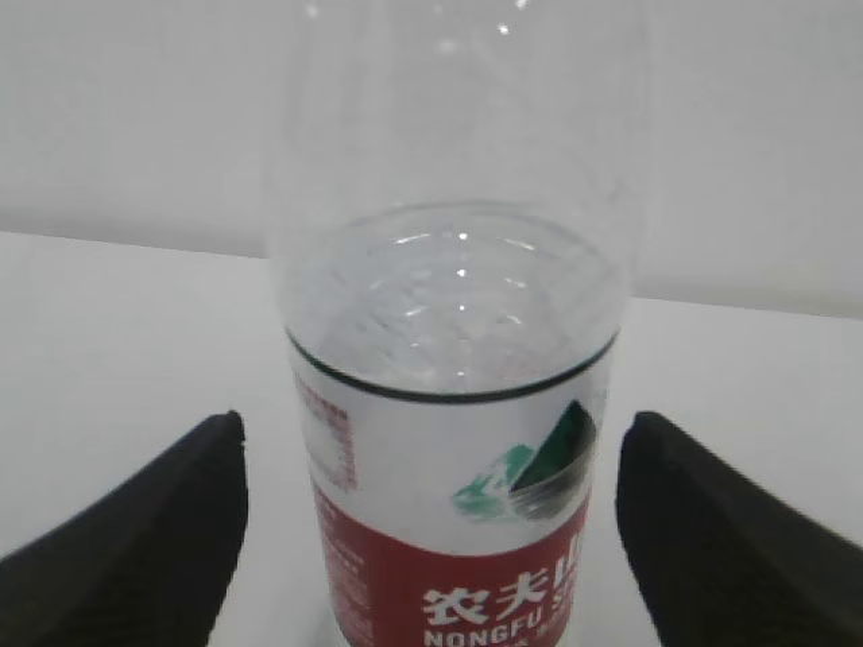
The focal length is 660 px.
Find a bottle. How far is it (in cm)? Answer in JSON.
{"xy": [456, 169], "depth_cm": 33.8}
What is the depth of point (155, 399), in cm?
28.5
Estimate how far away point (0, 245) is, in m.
0.40
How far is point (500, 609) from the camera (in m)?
0.13
